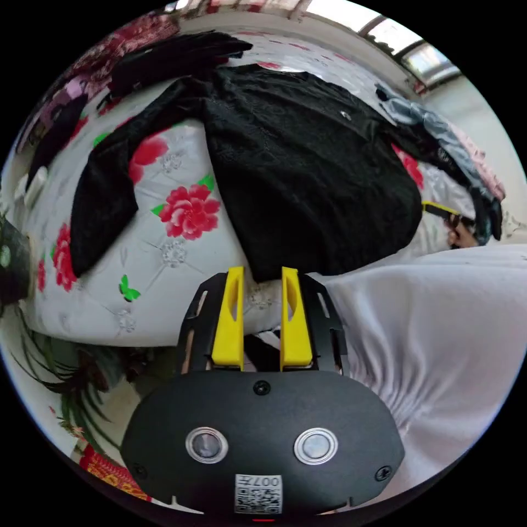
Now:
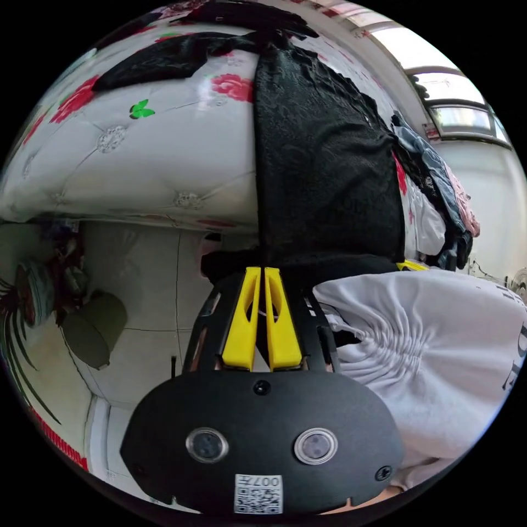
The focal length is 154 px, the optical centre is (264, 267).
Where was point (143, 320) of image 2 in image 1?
hidden
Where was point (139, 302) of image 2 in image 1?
hidden
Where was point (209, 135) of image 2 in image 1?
[190, 287]
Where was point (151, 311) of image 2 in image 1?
hidden
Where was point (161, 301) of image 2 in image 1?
hidden
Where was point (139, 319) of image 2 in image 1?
hidden
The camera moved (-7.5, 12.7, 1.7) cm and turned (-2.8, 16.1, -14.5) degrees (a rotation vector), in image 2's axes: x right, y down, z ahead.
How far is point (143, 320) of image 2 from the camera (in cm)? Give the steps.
Same point in image 1: hidden, so can't triangulate
Depth ~ 58.1 cm
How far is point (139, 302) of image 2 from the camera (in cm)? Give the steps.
Same point in image 1: hidden, so can't triangulate
Depth ~ 56.4 cm
